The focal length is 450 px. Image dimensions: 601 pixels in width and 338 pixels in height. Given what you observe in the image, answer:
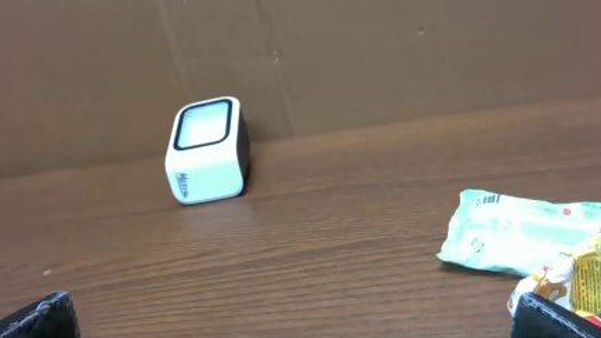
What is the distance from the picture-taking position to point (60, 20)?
64.0cm

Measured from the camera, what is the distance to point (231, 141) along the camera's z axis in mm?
522

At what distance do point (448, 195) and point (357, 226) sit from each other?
0.314 ft

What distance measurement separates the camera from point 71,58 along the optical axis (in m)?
0.668

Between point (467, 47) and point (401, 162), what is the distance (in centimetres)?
17.4

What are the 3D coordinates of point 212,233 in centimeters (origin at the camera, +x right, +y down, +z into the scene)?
(-9.4, 6.9, 47.7)

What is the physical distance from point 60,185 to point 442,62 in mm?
599

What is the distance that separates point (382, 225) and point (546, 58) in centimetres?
31.7

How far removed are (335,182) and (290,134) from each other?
171 millimetres

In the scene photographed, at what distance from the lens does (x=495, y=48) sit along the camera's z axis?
1.811ft

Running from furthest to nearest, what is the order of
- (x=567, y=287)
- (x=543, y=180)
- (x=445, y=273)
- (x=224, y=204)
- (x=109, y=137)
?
(x=109, y=137), (x=224, y=204), (x=543, y=180), (x=445, y=273), (x=567, y=287)

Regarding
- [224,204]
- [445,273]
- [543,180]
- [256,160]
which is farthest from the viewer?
[256,160]

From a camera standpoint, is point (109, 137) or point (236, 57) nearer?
point (236, 57)

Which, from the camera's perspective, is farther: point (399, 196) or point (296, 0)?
point (296, 0)

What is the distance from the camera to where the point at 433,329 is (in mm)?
309

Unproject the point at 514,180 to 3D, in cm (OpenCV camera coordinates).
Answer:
(20.8, 1.1, 43.9)

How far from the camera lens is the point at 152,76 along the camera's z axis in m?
0.656

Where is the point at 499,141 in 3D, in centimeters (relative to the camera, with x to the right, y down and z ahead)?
(22.5, -3.1, 51.0)

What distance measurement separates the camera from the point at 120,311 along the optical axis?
1.313 feet

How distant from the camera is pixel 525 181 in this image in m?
0.433

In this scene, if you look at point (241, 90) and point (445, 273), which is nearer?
point (445, 273)

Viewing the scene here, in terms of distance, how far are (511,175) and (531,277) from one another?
0.663 feet

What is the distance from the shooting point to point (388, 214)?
0.436 m
